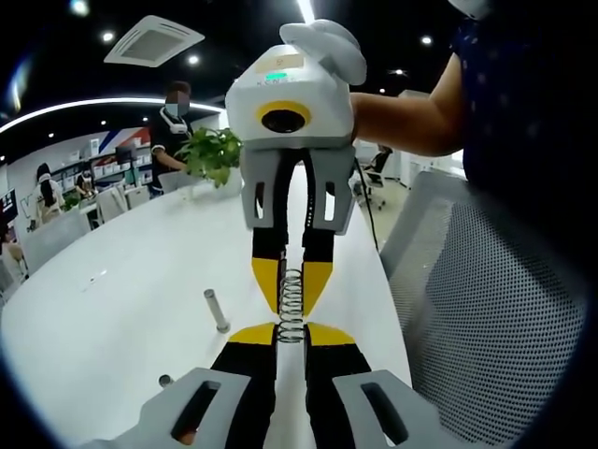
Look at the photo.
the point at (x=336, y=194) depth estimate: 13.4 centimetres
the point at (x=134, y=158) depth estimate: 250.9 centimetres
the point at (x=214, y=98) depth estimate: 389.0 centimetres
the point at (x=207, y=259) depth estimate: 34.7 centimetres
